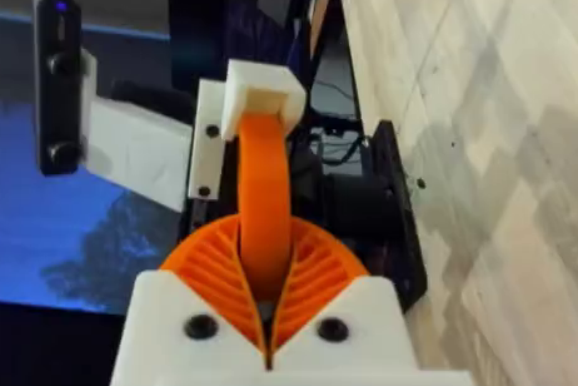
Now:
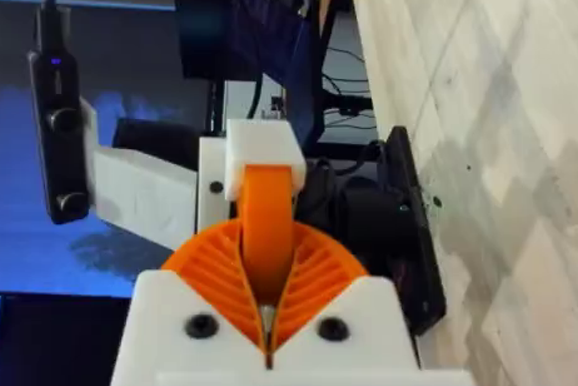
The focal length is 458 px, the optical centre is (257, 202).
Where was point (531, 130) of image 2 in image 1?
[512, 97]
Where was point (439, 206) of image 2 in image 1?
[423, 187]
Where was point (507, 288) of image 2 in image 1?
[486, 254]
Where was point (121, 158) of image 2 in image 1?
[117, 108]
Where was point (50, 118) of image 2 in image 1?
[50, 63]
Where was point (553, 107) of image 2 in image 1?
[534, 71]
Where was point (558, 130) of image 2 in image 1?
[538, 91]
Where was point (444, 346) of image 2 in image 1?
[424, 320]
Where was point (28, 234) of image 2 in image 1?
[1, 246]
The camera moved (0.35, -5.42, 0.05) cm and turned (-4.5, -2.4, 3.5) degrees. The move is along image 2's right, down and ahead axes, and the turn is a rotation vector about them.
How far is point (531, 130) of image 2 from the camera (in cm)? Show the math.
Match in image 1: (512, 97)
Lens distortion: small
Without the rotation = (512, 97) rotated by (4.5, 2.4, -3.5) degrees = (536, 38)
Parallax in y = 38 − 130 = -92 px
Pixels from centre = 38 − 202 = -164 px
Depth = (focal length × move down − pixels from centre × move ahead) / parallax = (458 × (-5.42) − (-164) × 0.05) / (-92) = (-2482.36 − (-8.2)) / (-92) = -2474.16 / (-92) = 26.9 cm
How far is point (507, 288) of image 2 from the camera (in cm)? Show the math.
Match in image 1: (486, 254)
Lens distortion: small
Without the rotation = (486, 254) rotated by (4.5, 2.4, -3.5) degrees = (511, 204)
Parallax in y = 204 − 288 = -84 px
Pixels from centre = 204 − 202 = 2 px
Depth = (focal length × move down − pixels from centre × move ahead) / parallax = (458 × (-5.42) − 2 × 0.05) / (-84) = (-2482.36 − 0.1) / (-84) = -2482.46 / (-84) = 29.6 cm
